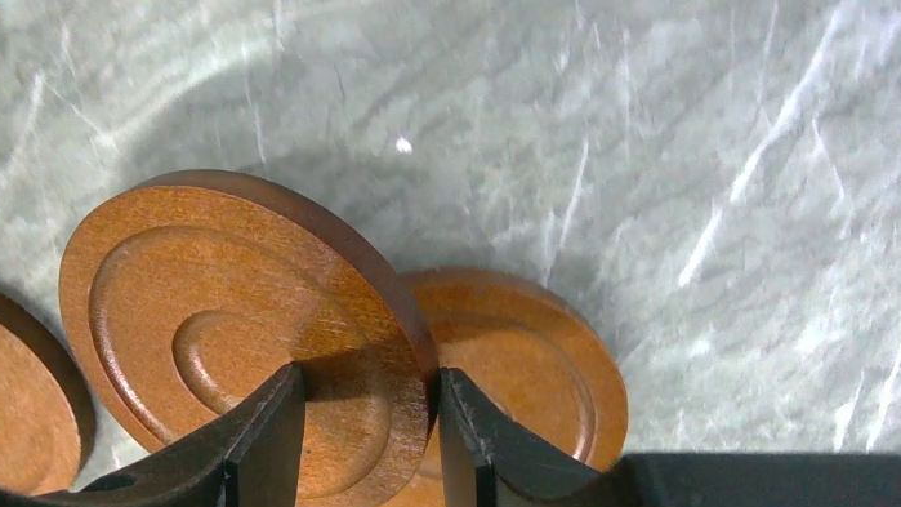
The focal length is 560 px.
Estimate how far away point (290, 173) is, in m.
0.16
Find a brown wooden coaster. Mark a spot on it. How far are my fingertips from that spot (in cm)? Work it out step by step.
Where the fingertips would meet: pixel (374, 377), depth: about 14.9 cm
Brown wooden coaster: pixel (223, 283), depth: about 14.0 cm
Ahead = object depth - fingertip depth = 14.0 - 14.9 = -0.9 cm
Right of the fingertips: about -3.7 cm
Down from the fingertips: about -2.5 cm
Distance = sqrt(ahead^2 + right^2 + down^2) = sqrt((-0.9)^2 + (-3.7)^2 + (-2.5)^2) = 4.6 cm
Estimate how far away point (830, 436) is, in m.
0.21
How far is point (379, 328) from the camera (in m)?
0.13
